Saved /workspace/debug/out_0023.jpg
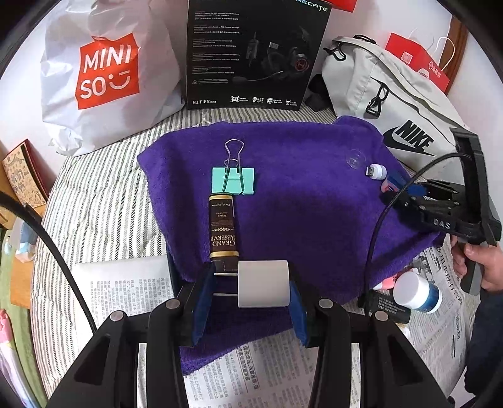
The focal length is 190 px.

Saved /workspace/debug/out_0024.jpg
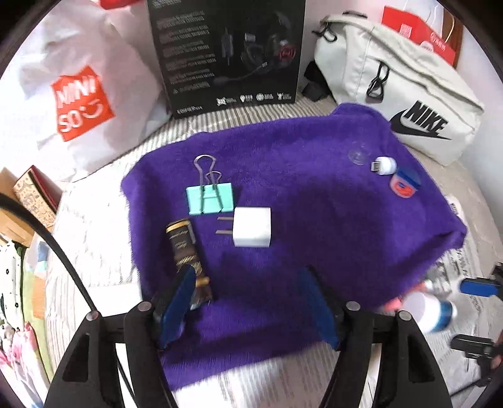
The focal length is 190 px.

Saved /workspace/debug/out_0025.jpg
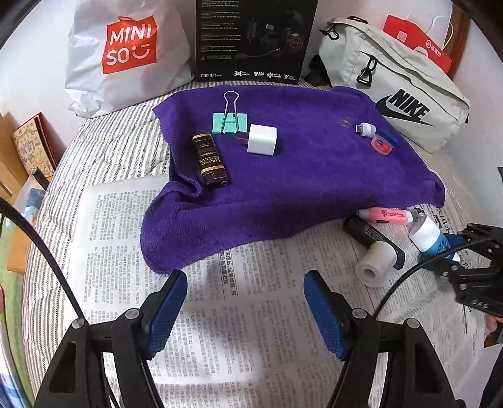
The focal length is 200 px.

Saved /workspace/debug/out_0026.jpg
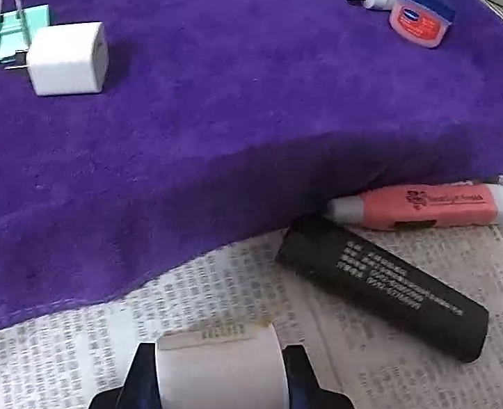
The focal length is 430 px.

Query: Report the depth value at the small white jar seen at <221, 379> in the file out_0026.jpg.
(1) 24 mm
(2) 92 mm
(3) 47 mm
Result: (2) 92 mm
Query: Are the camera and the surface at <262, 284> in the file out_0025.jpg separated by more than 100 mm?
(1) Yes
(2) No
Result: (1) Yes
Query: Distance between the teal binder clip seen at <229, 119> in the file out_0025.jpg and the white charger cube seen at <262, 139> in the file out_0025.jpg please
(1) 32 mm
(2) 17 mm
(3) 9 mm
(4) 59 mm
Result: (4) 59 mm
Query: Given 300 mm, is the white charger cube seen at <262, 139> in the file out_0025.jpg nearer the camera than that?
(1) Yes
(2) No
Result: (1) Yes
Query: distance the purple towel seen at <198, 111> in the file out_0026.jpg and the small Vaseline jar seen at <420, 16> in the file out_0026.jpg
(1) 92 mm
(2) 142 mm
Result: (2) 142 mm
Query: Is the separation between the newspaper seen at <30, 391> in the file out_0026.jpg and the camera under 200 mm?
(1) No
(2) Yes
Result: (2) Yes
